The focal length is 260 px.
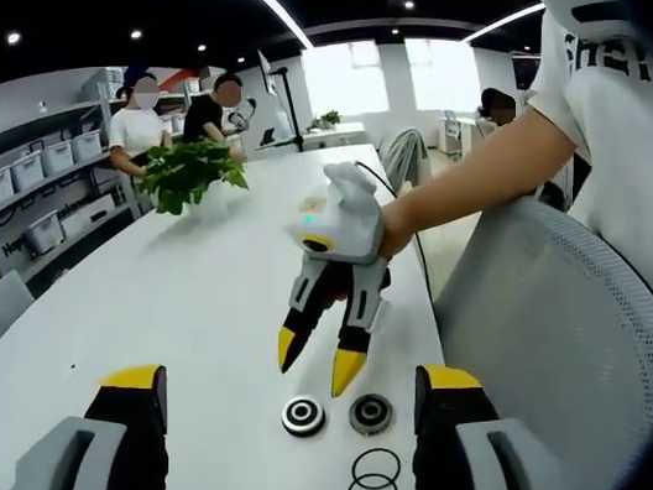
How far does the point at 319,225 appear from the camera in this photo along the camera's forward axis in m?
0.20

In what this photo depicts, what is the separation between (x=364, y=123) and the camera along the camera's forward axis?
5.13 metres

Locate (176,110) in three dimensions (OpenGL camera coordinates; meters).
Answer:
(-2.164, 2.017, -3.032)

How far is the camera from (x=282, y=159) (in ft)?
5.83

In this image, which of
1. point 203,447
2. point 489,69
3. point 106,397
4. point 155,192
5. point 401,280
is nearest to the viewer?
point 106,397

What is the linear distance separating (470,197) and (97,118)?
3.17 m

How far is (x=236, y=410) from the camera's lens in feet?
0.78

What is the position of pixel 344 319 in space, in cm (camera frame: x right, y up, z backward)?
(1.7, -6.8, -23.2)

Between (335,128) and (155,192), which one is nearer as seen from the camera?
(155,192)

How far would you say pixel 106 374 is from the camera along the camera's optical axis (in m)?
0.27

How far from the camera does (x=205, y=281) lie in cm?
48.6

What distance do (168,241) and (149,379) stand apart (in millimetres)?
772

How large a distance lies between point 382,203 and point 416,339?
0.48 meters

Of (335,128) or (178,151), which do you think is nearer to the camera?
(178,151)

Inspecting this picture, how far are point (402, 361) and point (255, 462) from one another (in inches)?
7.73

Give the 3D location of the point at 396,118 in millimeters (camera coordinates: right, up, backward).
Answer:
(1538, 2697, -5004)

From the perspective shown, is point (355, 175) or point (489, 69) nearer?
point (355, 175)

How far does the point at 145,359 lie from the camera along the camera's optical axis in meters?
0.31

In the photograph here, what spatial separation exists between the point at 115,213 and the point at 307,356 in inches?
95.80

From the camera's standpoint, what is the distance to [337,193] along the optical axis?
8.01 inches

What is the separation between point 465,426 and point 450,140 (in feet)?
18.40

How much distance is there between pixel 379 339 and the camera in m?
0.31

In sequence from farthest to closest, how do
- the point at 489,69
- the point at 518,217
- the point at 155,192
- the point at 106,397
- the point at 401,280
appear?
1. the point at 489,69
2. the point at 155,192
3. the point at 401,280
4. the point at 518,217
5. the point at 106,397
